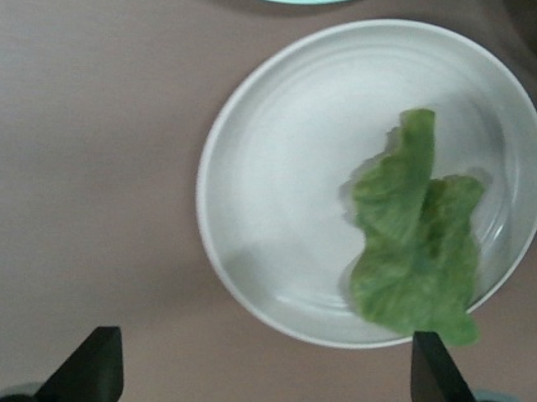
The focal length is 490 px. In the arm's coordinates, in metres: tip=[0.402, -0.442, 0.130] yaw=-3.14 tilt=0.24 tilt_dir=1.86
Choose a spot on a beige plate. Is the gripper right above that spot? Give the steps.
Beige plate: pixel (271, 189)
Spot straight below the gripper: (264, 204)
Offset right in the image ≈ 0.004 m
Offset up in the image ≈ 0.009 m
Image right, in the arm's axes = (cos(yaw), sin(yaw)) = (cos(-3.14), sin(-3.14)) = (-1.000, -0.002)
Image up, in the arm's axes = (-sin(yaw), cos(yaw)) = (0.002, -1.000)
Move = offset right × image right + offset up × image up = 0.004 × (-1.000, -0.002) + 0.009 × (0.002, -1.000) = (-0.004, -0.009) m
Goal = tip + move = (0.402, -0.442) + (-0.004, -0.009) = (0.398, -0.451) m
Length of the move = √((-0.004)² + (-0.009)²) = 0.010 m
Lined up (within 0.02 m)? 0.010 < 0.02, so yes
